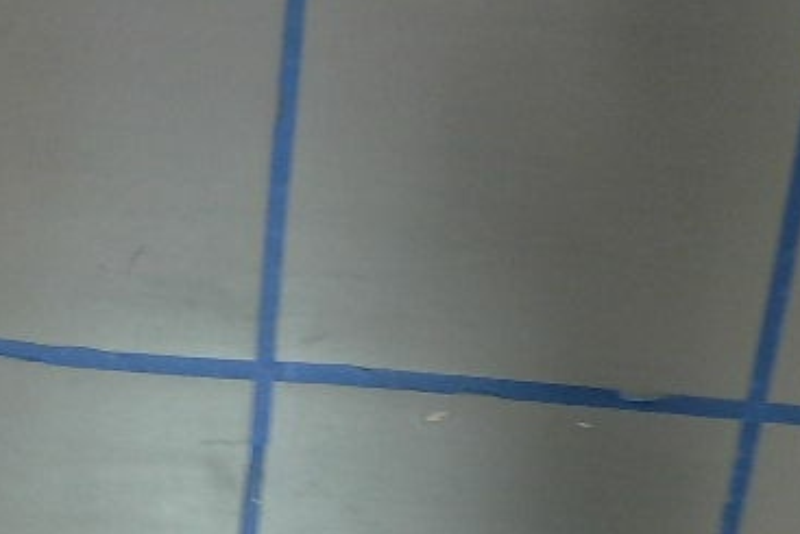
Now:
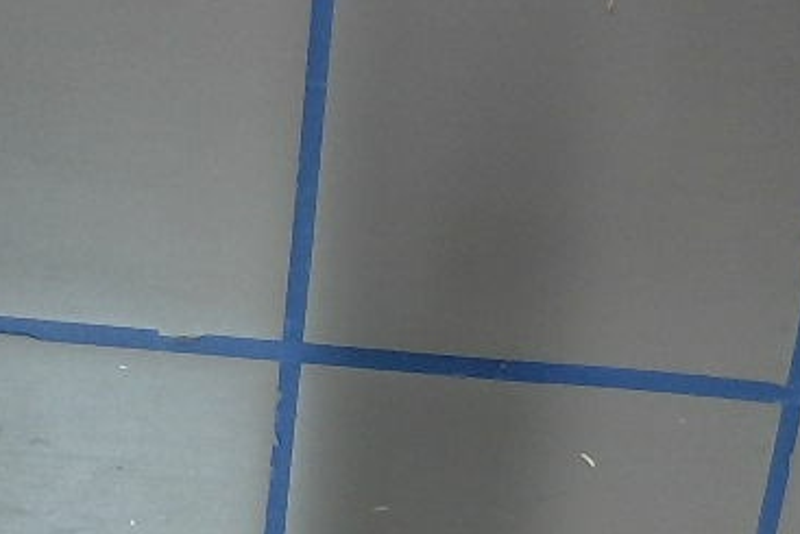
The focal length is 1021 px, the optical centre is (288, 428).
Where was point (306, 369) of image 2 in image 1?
[765, 427]
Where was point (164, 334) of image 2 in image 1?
[627, 394]
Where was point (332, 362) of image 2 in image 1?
[790, 424]
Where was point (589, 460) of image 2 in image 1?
out of view
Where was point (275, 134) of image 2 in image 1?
[754, 205]
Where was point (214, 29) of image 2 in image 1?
[703, 106]
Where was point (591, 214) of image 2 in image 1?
out of view
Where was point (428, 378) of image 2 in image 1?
out of view
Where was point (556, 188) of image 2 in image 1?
out of view
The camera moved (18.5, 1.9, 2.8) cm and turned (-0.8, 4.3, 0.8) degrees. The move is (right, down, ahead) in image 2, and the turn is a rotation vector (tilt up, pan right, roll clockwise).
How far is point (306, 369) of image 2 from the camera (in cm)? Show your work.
Match in image 1: (765, 427)
Lens distortion: small
Corrected for the turn = (765, 427) rotated by (0.8, -4.3, -0.8) degrees = (675, 407)
Disparity in x = 675 − 306 = 369 px
Pixels from centre = 675 − 288 = 387 px
Depth = (focal length × move right − pixels from centre × move ahead) ÷ disparity = (1021 × 18.5 − 387 × 2.8) ÷ 369 = (18888.5 − 1083.6) ÷ 369 = 17804.9 ÷ 369 = 48.3 cm
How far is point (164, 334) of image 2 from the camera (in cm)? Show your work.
Match in image 1: (627, 394)
Lens distortion: small
Corrected for the turn = (627, 394) rotated by (0.8, -4.3, -0.8) degrees = (543, 376)
Disparity in x = 543 − 164 = 379 px
Pixels from centre = 543 − 288 = 255 px
Depth = (focal length × move right − pixels from centre × move ahead) ÷ disparity = (1021 × 18.5 − 255 × 2.8) ÷ 379 = (18888.5 − 714) ÷ 379 = 18174.5 ÷ 379 = 48.0 cm
